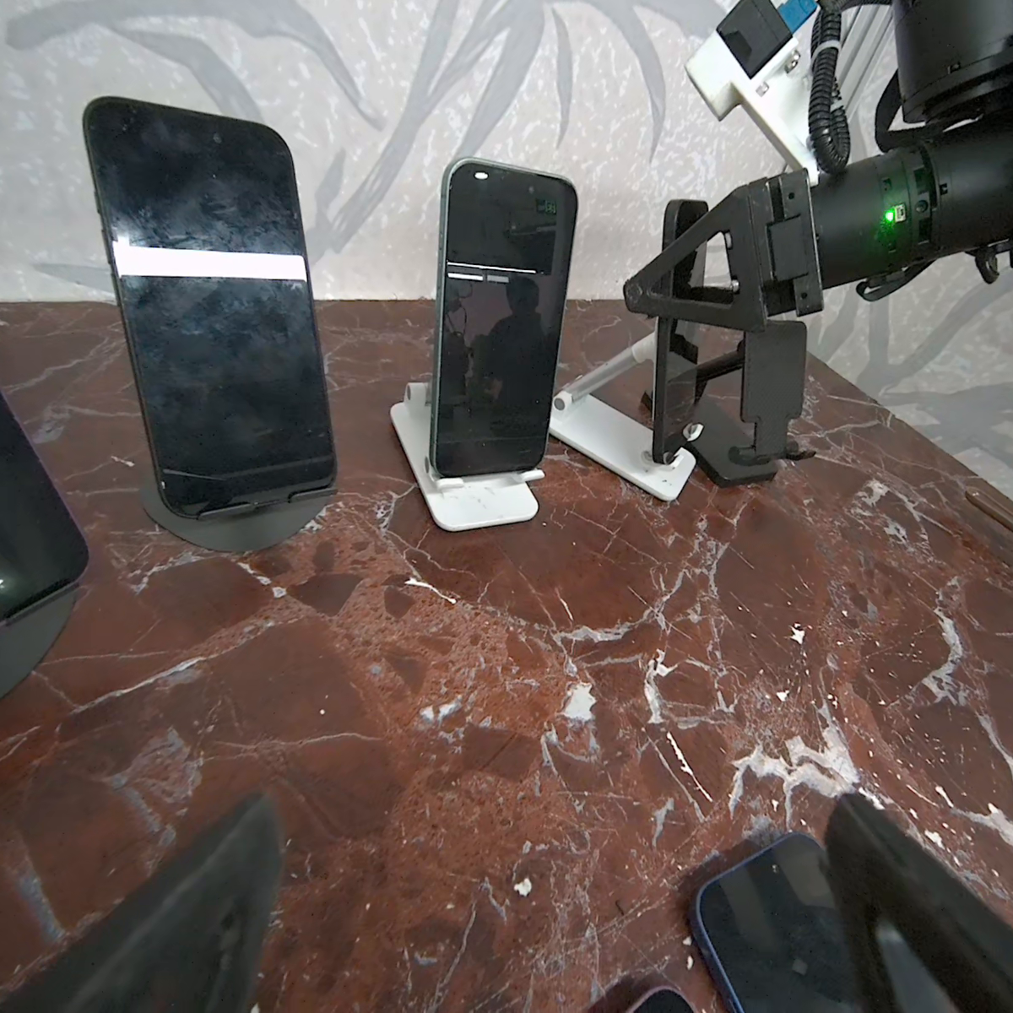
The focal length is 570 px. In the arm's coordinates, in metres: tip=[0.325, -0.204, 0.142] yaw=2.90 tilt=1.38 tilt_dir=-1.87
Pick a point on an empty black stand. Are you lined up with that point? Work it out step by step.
Empty black stand: at (769, 387)
Spot straight below the gripper: below the image
Offset right in the image: about 0.179 m
Offset up in the image: about 0.336 m
Image right, in the arm's axes = (cos(yaw), sin(yaw)) = (cos(2.90), sin(2.90)) = (-0.971, 0.239)
Image up, in the arm's axes = (-sin(yaw), cos(yaw)) = (-0.239, -0.971)
Move = offset right * image right + offset up * image up = 0.179 * (-0.971, 0.239) + 0.336 * (-0.239, -0.971) = (-0.254, -0.283) m
New position = tip + move = (0.325, -0.204) + (-0.254, -0.283) = (0.071, -0.487) m
Length of the move = sqrt((-0.254)^2 + (-0.283)^2) = 0.380 m
Lined up (within 0.02 m)? 0.380 >= 0.02, so no
